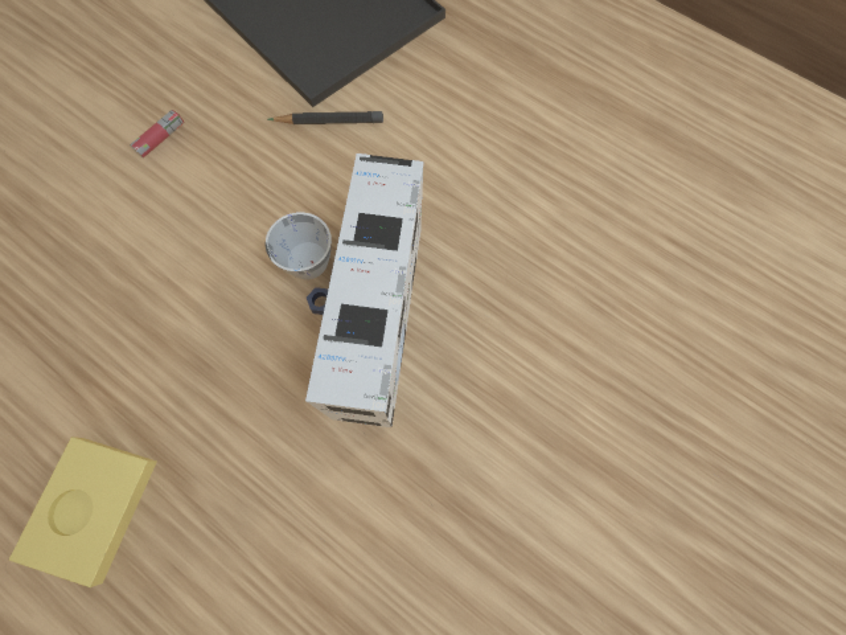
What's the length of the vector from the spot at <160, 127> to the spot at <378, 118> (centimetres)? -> 19
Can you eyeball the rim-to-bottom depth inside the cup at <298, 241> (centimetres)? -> 3
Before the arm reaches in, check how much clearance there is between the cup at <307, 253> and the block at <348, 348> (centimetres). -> 2
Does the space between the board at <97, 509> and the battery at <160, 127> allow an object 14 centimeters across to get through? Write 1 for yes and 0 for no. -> 1
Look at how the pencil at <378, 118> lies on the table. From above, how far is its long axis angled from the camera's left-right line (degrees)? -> 3
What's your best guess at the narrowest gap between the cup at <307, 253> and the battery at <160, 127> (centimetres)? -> 16
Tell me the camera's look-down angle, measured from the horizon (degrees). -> 72
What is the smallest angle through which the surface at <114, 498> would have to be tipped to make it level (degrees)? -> 0
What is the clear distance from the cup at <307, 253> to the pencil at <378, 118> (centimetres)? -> 12
